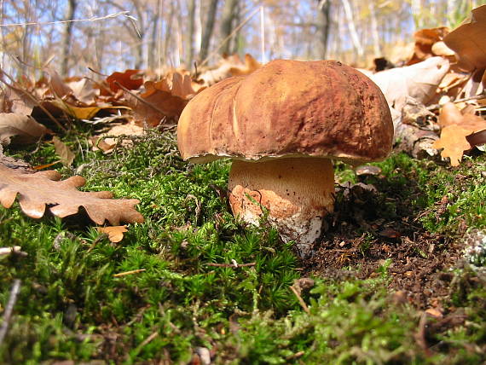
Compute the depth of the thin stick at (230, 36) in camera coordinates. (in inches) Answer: 18 inches
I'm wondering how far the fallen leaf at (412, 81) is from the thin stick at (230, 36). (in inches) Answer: 7 inches
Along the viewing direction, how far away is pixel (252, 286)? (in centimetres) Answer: 23 centimetres
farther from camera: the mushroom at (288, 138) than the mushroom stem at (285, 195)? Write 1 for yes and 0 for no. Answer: 0
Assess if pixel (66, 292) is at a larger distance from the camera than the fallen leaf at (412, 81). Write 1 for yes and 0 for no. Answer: 0
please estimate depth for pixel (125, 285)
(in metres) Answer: 0.21 metres
